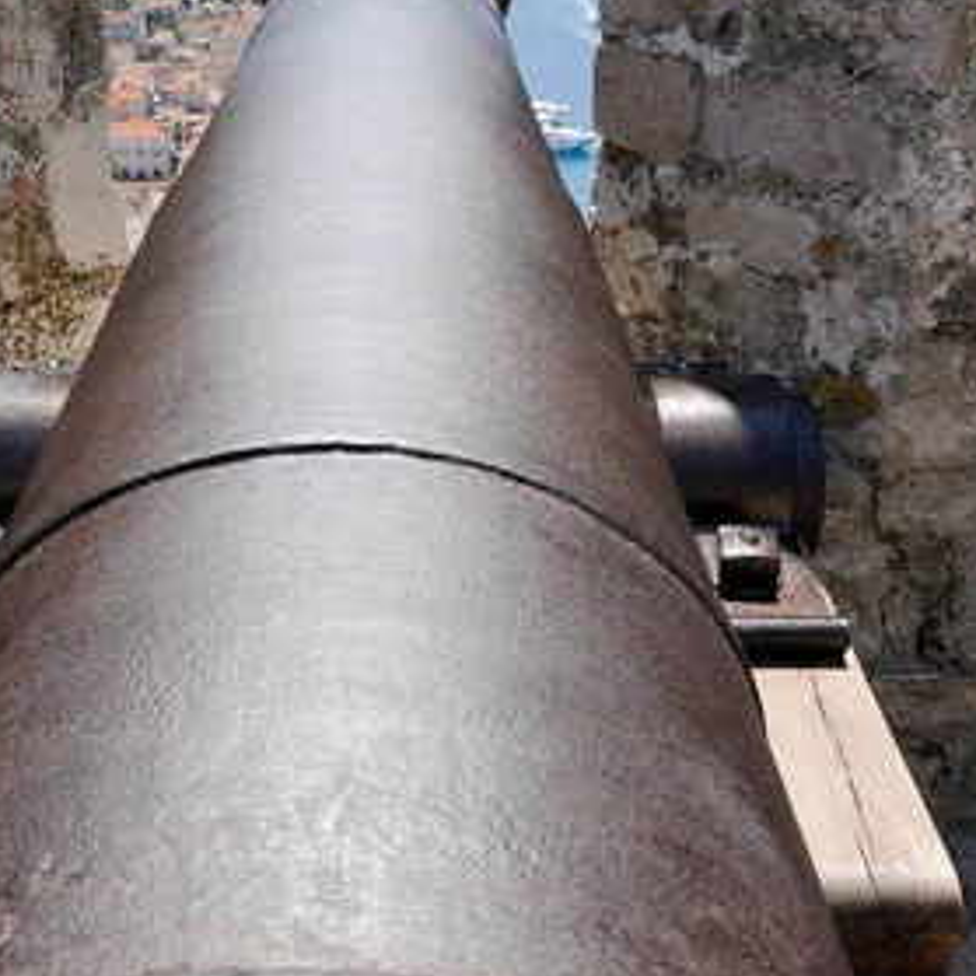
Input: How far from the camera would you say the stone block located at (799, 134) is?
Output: About 364 cm
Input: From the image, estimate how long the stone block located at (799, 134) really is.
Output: About 27 cm
